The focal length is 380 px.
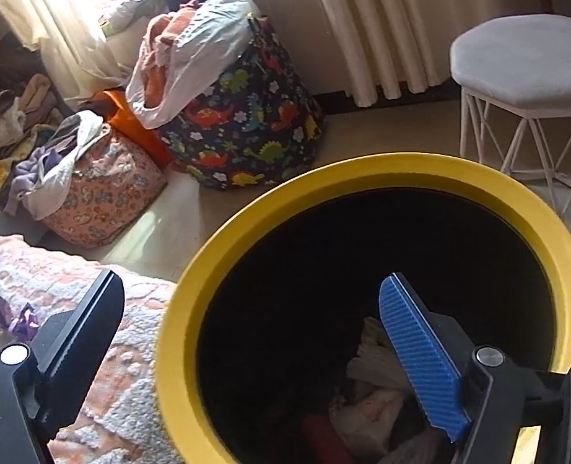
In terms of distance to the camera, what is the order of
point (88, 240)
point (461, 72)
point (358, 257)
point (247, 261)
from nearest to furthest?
point (247, 261), point (358, 257), point (461, 72), point (88, 240)

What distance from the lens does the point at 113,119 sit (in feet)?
4.642

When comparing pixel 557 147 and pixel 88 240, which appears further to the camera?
pixel 88 240

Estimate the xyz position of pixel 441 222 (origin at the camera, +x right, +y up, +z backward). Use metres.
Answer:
(0.125, 0.004, -0.288)

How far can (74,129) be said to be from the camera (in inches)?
52.94

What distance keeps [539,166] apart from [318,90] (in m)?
0.831

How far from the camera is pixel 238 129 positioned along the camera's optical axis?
1.079 meters

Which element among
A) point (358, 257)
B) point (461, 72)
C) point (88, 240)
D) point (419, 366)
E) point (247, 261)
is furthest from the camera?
point (88, 240)

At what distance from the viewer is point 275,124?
1115 millimetres

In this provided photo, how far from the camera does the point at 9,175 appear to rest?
1.396 meters

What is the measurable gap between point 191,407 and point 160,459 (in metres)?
0.082

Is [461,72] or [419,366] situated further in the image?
[461,72]

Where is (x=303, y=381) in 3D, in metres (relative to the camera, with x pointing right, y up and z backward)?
(0.020, -0.153, -0.367)

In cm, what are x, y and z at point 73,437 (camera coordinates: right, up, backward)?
(-16.1, -17.1, -23.6)

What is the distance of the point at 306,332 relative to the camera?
1.184 ft

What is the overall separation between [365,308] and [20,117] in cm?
175.3

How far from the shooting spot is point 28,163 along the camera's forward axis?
127.0 cm

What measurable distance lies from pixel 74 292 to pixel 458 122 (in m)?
1.167

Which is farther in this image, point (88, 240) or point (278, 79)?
point (88, 240)

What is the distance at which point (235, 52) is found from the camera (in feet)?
3.107

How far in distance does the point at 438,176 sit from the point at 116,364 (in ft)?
0.980

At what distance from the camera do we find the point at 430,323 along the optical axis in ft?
0.309

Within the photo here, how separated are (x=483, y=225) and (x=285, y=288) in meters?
0.170
